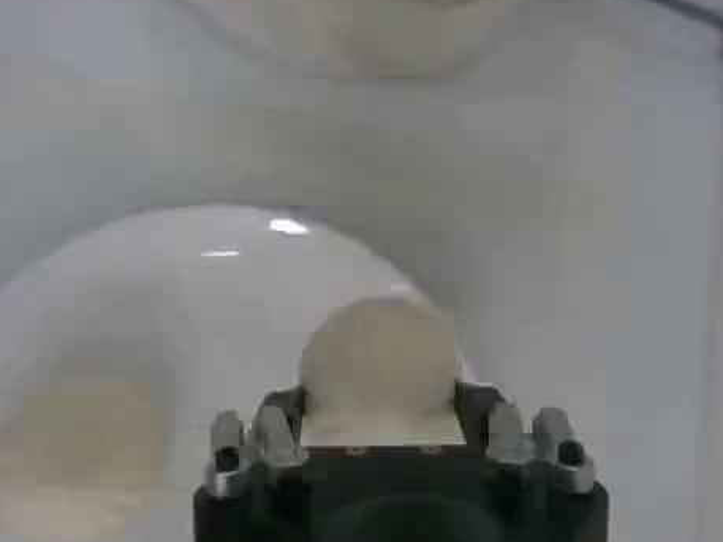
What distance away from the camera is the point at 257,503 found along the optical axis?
0.384ft

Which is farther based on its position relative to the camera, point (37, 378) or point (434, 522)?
point (37, 378)

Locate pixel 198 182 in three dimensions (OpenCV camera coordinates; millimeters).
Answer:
(-95, -52, 300)

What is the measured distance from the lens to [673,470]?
0.386m

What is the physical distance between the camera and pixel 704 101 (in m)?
0.421

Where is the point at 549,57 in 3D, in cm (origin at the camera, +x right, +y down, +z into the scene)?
(13.8, -15.7, 38.0)

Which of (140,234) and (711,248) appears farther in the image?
(711,248)

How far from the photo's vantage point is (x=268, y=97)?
31.6cm

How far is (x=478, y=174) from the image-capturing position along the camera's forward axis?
1.166 feet

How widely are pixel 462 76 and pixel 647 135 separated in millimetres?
162

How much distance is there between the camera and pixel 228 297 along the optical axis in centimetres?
29.1

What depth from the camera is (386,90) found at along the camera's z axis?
340 mm

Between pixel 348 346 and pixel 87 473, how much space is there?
17.3 cm

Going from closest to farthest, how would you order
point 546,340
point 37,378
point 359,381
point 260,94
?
point 359,381, point 37,378, point 260,94, point 546,340

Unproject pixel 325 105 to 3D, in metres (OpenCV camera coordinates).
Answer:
(-0.023, -0.105, 0.327)

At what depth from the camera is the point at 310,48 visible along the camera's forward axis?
32.3cm

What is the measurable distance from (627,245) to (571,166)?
0.074 metres

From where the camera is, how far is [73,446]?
26.6 cm

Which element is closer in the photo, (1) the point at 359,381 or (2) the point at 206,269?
(1) the point at 359,381

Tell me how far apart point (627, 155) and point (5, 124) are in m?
0.413

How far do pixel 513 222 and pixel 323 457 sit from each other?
0.272 meters

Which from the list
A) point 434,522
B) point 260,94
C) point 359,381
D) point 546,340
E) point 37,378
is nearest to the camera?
point 434,522

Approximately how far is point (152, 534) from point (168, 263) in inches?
5.88
